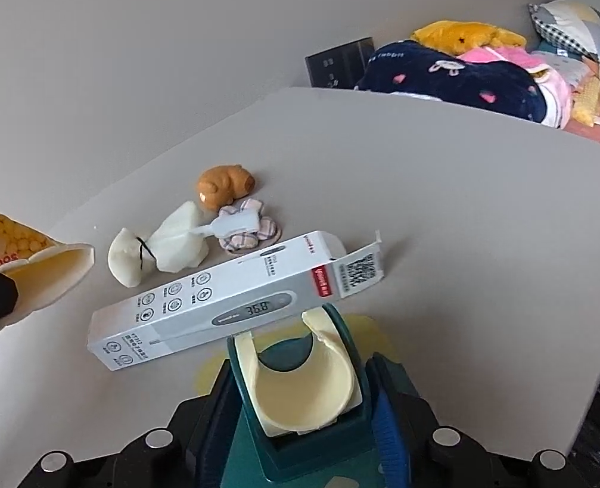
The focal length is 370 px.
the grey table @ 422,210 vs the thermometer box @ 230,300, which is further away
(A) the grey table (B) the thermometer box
A

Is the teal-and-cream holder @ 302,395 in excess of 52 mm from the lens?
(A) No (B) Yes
B

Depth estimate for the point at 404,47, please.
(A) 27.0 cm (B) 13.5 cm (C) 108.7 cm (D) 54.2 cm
D

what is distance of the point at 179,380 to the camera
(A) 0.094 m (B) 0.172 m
B

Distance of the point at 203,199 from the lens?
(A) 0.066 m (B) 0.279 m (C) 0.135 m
B

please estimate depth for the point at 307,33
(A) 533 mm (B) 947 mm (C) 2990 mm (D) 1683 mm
A

